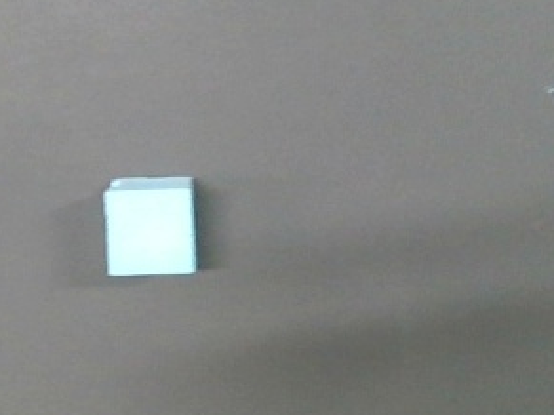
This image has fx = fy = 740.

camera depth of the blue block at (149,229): 19.3 inches.
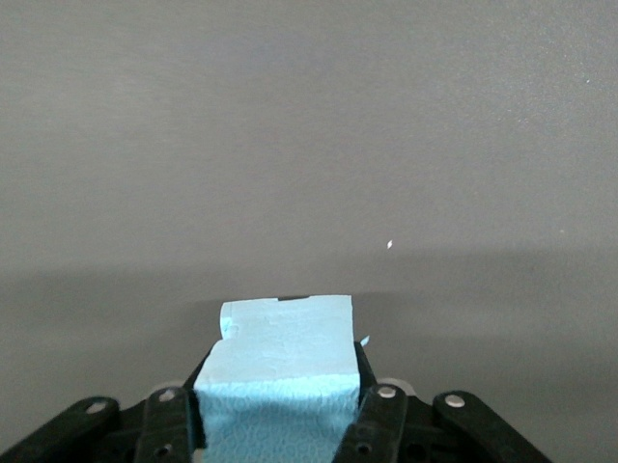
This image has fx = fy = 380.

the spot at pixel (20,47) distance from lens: 7.8 inches.
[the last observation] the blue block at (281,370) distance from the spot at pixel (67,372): 6.7 inches.
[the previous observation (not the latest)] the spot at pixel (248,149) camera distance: 21.9 inches.
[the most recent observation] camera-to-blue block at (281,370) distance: 5.1 inches.
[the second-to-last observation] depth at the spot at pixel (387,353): 23.4 inches.
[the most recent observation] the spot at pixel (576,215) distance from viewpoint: 8.2 inches.
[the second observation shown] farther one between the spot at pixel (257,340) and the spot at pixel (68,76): The spot at pixel (68,76).
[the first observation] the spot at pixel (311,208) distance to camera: 22.4 inches.
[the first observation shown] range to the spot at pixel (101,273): 22.0 inches.
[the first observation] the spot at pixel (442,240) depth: 23.0 inches.
